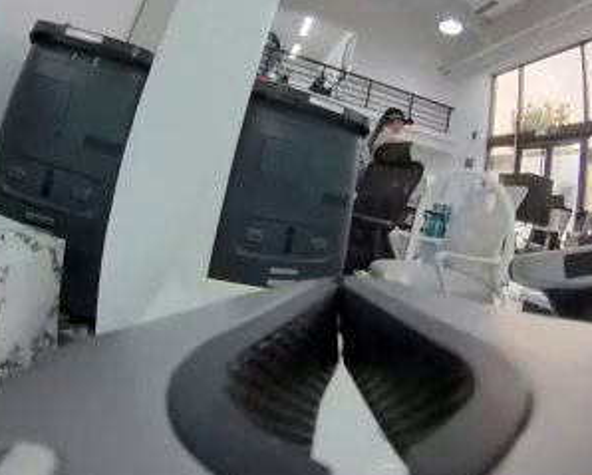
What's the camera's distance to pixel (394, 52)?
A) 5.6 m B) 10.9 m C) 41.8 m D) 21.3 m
A
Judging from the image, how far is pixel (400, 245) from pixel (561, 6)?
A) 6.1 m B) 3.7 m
A
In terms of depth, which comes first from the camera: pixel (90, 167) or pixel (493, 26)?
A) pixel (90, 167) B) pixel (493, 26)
A
